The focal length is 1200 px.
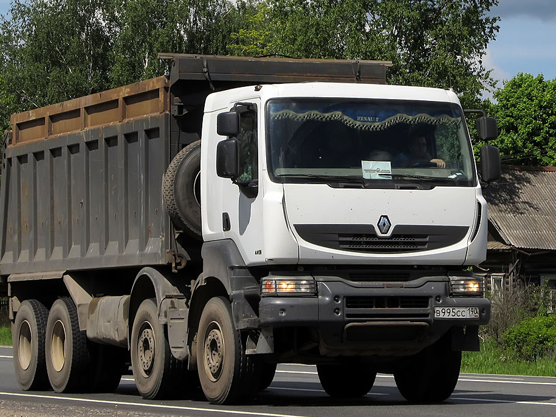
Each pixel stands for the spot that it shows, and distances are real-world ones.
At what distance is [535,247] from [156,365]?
3155 cm

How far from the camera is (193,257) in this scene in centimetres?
1298

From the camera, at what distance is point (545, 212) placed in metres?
46.1

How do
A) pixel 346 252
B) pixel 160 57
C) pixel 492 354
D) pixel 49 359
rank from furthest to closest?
1. pixel 492 354
2. pixel 49 359
3. pixel 160 57
4. pixel 346 252

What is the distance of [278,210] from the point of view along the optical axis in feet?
36.5

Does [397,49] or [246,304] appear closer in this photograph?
[246,304]

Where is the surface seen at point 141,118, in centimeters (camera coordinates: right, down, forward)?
(-156, -103, 1375)

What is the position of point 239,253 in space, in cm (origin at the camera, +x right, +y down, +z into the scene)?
(-37, 44, 1172)

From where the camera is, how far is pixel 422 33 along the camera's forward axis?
46.5 meters

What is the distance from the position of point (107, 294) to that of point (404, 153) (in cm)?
505

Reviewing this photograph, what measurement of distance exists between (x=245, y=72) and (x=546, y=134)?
186 feet

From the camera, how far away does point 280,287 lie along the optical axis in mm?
11219

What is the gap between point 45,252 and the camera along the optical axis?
1633 centimetres

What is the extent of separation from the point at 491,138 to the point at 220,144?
9.05 ft

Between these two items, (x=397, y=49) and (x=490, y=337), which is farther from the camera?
(x=397, y=49)

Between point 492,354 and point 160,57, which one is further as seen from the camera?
point 492,354

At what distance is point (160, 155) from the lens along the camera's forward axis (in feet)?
43.5

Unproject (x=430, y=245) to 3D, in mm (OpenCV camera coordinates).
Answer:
(1462, 358, 11524)

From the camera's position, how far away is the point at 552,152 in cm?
6689

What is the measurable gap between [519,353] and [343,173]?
16.4 meters

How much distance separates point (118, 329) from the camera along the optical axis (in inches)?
564

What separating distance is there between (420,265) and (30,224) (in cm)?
712

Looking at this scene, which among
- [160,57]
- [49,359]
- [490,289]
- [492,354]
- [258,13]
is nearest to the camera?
[160,57]
